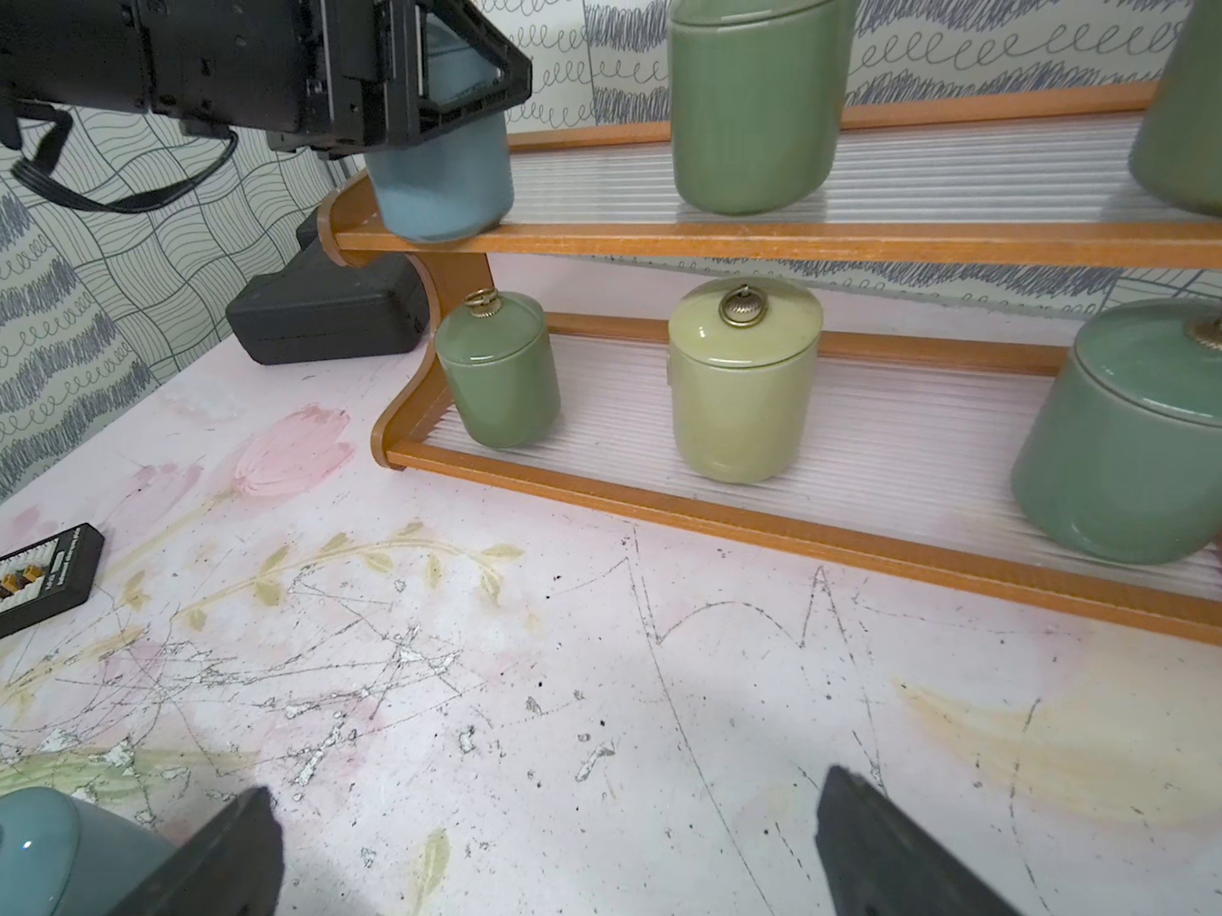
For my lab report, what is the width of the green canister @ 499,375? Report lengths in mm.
Looks like 71 mm.
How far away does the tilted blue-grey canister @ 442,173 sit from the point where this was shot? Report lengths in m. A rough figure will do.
I'd say 0.29 m.
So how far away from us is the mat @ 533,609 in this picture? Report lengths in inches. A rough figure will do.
I'd say 13 in.
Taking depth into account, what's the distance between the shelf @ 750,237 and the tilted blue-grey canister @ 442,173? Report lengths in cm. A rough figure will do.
They're about 16 cm apart.
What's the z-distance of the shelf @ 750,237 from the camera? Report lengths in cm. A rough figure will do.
I'd say 24 cm.
